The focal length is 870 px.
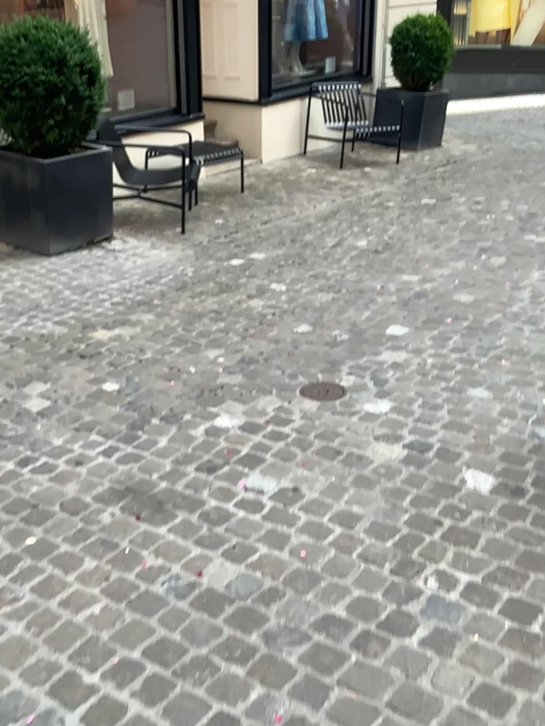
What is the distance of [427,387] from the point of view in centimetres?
337

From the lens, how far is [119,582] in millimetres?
2288

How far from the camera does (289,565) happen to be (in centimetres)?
234

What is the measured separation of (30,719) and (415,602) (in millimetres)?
950

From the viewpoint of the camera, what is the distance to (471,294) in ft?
14.5

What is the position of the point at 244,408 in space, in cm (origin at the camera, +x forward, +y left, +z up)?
(326, 10, -17)

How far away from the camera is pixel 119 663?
200 centimetres

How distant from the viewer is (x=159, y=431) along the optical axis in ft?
10.2

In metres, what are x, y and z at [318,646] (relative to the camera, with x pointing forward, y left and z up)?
(2.04, -0.10, -0.66)

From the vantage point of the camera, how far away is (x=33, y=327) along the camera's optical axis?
4208mm

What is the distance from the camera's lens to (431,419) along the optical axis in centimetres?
312

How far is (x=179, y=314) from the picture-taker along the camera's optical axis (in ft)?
14.2

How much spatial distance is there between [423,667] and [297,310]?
8.28 feet

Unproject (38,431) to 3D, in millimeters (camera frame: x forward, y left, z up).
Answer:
(3115, 850, -251)
